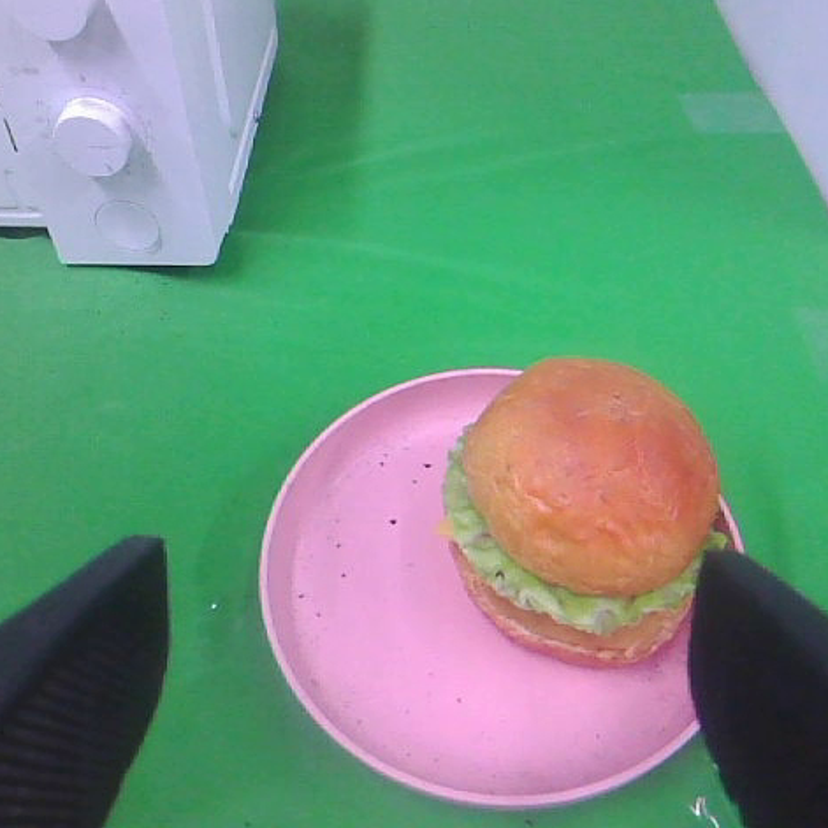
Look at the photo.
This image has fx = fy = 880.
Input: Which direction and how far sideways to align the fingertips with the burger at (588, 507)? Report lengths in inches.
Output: 2.1 in right.
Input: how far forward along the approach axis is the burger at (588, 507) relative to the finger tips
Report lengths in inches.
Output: Around 7.2 in.
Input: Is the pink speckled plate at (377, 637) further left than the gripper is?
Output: Yes.
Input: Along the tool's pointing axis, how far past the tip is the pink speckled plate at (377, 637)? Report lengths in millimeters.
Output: Around 217 mm.
